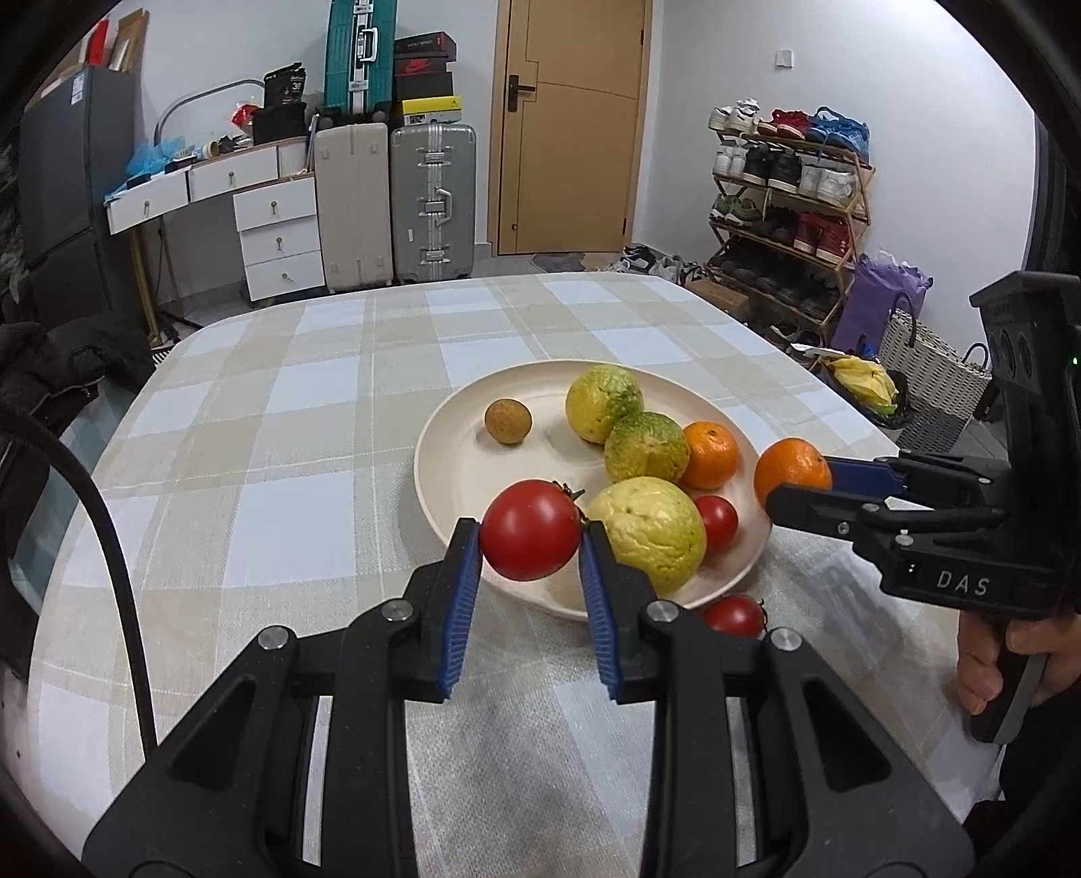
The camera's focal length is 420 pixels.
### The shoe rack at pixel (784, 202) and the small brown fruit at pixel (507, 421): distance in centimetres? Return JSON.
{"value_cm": 209.6}

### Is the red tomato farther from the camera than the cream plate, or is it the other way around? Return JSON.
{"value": "cream plate"}

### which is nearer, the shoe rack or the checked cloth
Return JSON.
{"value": "checked cloth"}

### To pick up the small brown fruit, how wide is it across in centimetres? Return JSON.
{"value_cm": 3.4}

